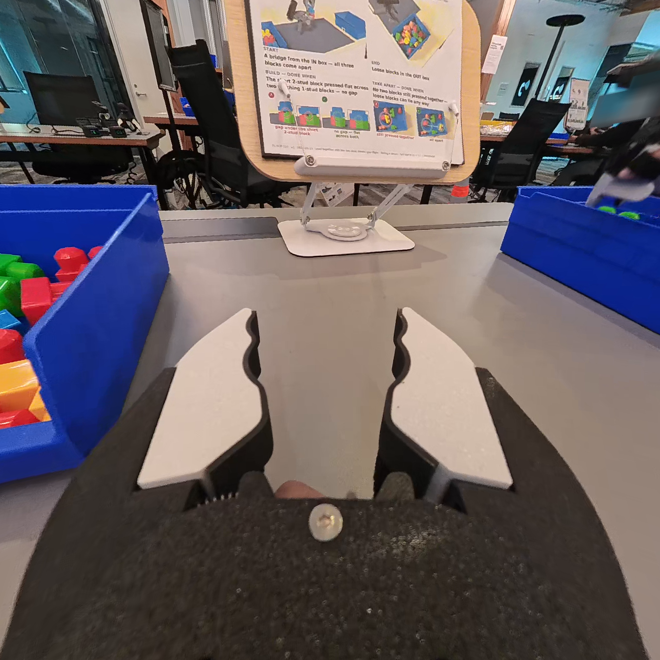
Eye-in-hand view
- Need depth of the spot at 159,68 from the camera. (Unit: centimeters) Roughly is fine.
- Roughly 136 cm.
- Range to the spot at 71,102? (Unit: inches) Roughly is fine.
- It's 85 in away.
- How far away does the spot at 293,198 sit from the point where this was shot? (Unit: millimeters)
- Around 3404 mm.
